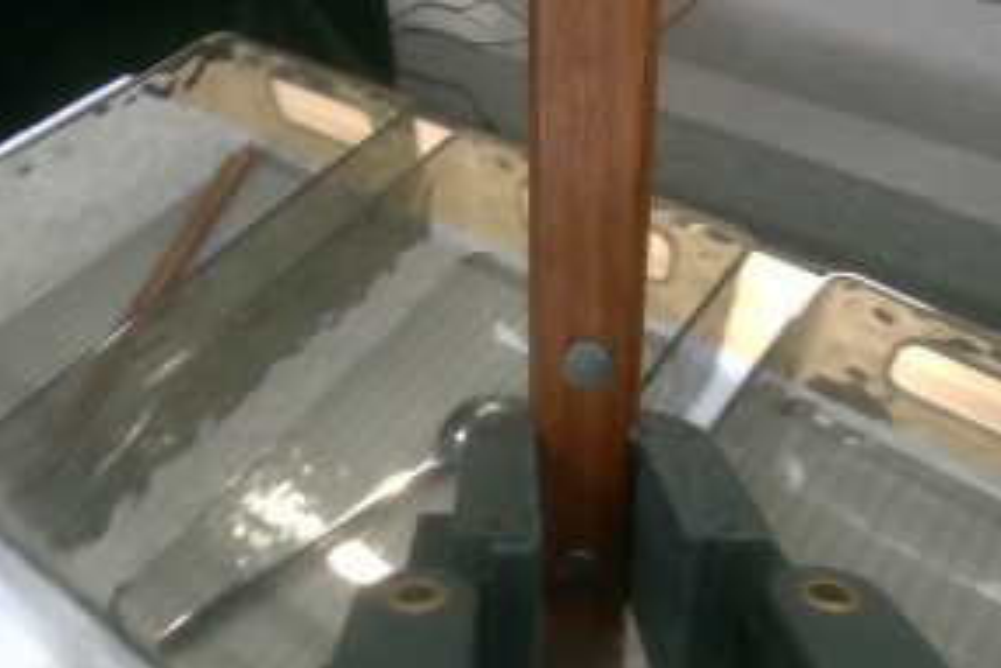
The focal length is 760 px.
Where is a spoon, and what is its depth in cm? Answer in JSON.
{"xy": [393, 484], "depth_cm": 33.7}
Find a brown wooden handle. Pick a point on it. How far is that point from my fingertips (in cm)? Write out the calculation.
Where the fingertips would meet: pixel (573, 464), depth ≈ 11.2 cm
Brown wooden handle: pixel (593, 36), depth ≈ 7.7 cm
Forward = object depth - fingertip depth = 7.7 - 11.2 = -3.5 cm
Right of the fingertips ≈ -0.1 cm
Down from the fingertips ≈ -4.5 cm
Total distance = √(forward² + right² + down²) = √((-3.5)² + (-0.1)² + (-4.5)²) = 5.7 cm
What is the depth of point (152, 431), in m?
0.327
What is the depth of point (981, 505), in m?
0.318
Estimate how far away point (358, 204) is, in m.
0.377
